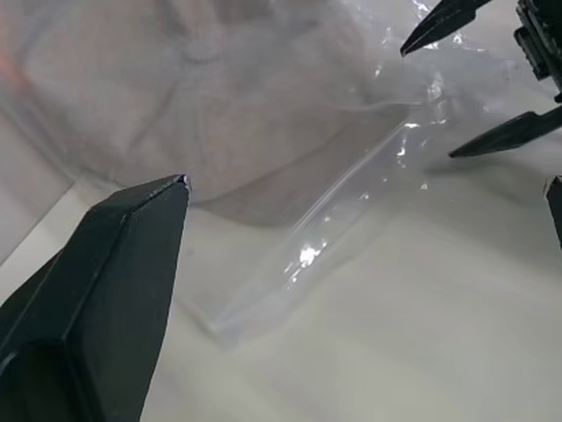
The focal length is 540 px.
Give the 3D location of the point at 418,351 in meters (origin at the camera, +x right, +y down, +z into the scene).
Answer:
(0.065, 0.067, 0.256)

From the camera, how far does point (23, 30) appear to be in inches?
14.94

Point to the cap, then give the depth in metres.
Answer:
(210, 72), 0.350 metres

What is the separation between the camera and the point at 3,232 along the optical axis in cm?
29.1

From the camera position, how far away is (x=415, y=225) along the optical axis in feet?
0.976

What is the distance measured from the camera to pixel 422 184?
1.028 feet

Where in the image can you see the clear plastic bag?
(298, 249)

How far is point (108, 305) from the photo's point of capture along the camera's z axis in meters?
0.069

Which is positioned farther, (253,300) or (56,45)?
(56,45)

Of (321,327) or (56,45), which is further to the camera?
(56,45)

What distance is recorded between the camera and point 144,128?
1.053 feet

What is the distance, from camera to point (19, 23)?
15.15 inches

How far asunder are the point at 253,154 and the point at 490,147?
0.138 metres

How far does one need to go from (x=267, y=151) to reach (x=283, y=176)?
19mm

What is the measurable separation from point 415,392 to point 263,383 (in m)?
0.069

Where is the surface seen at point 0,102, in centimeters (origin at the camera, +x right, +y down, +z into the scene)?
(-17.4, -6.8, 34.0)

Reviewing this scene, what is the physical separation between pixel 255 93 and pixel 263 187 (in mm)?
72

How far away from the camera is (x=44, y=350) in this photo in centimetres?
6.1
